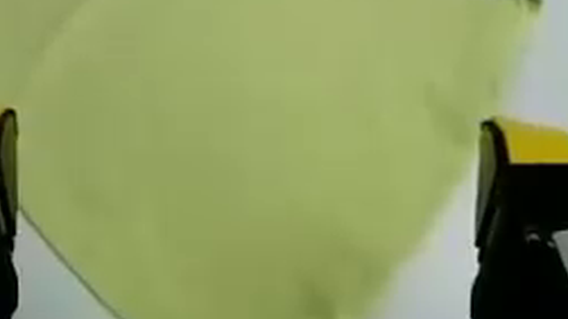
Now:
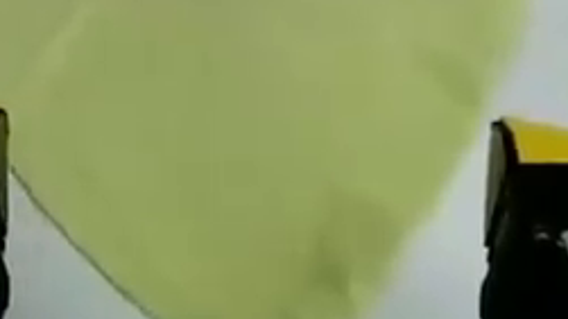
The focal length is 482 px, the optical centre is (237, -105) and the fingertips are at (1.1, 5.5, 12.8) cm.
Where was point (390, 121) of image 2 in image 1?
[383, 153]
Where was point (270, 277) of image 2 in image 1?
[259, 304]
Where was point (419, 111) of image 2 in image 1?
[411, 144]
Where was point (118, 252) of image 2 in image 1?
[110, 271]
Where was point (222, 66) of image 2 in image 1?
[216, 88]
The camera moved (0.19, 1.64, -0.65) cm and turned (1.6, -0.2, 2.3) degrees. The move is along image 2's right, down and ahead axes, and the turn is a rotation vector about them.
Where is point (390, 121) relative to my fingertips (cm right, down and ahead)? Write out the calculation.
Match in image 1: (383, 153)
Lens distortion: too large to triangulate
Depth by eye ≈ 17.5 cm
Right of the camera ≈ 6.3 cm
Down from the camera ≈ 9.2 cm
From the fingertips = (right, down, depth) - fingertips = (6.3, 9.2, 17.5) - (1.1, 5.5, 12.8) = (5.2, 3.7, 4.7) cm
Would closing now pinch that exact spot? no
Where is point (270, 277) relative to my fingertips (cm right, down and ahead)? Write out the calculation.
Match in image 1: (259, 304)
Lens distortion: too large to triangulate
Depth by eye ≈ 12.6 cm
Right of the camera ≈ 1.2 cm
Down from the camera ≈ 13.1 cm
From the fingertips = (right, down, depth) - fingertips = (1.2, 13.1, 12.6) - (1.1, 5.5, 12.8) = (0.1, 7.6, -0.2) cm
Would closing now pinch that exact spot? no
